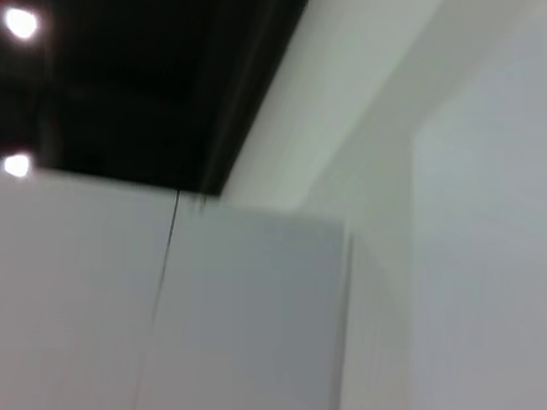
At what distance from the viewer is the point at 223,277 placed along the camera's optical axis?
1.612m

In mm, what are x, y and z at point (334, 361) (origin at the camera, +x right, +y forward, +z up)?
(128, 1561, -327)

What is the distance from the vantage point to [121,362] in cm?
150.6

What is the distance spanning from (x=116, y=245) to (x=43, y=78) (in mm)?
3490

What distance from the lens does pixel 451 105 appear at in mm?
1129

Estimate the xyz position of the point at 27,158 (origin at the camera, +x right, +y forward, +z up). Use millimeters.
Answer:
(-1766, 5520, 340)

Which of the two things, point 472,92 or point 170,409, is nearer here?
point 472,92

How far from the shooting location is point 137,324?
60.76 inches

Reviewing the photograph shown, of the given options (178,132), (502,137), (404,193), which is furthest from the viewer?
(178,132)

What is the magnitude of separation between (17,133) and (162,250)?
4.018 metres

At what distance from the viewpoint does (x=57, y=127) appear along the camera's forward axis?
17.086 feet

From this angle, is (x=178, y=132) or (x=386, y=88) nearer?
(x=386, y=88)

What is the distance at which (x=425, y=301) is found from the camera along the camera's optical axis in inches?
42.00

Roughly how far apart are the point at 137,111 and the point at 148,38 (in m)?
0.717

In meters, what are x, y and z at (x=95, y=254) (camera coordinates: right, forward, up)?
(-0.372, 1.598, -0.103)

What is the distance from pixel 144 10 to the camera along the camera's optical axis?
13.764ft

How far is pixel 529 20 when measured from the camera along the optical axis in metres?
0.925

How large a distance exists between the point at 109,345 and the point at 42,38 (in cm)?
340.6

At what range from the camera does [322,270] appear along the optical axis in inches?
64.70

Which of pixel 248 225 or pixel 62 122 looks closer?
pixel 248 225

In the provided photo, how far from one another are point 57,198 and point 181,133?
3.510 m

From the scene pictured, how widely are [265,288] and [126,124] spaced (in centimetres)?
371.9

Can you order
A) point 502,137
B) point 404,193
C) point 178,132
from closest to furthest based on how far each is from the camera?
point 502,137 < point 404,193 < point 178,132
